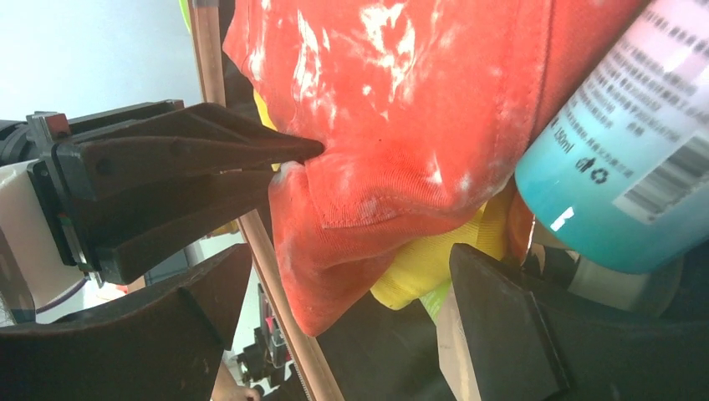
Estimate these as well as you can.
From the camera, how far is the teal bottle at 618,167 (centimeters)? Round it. 7
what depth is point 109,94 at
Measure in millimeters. 733
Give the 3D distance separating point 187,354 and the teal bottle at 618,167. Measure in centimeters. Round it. 11
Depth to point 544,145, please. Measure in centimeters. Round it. 9
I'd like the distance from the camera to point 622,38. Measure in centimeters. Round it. 7
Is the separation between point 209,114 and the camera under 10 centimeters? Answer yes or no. No
